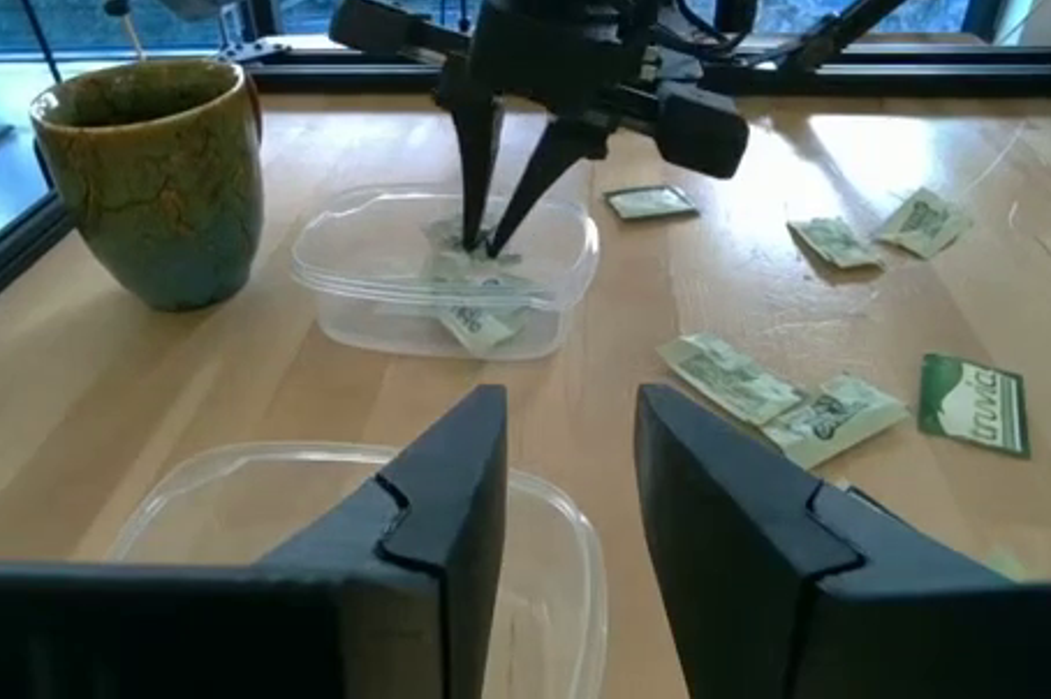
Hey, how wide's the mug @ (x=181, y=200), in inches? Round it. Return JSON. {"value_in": 4}
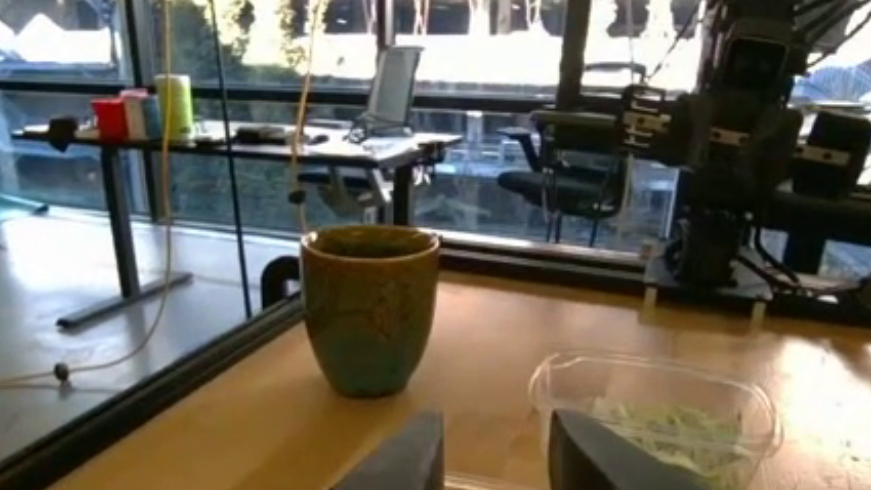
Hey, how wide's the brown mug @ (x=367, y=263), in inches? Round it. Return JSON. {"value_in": 4}
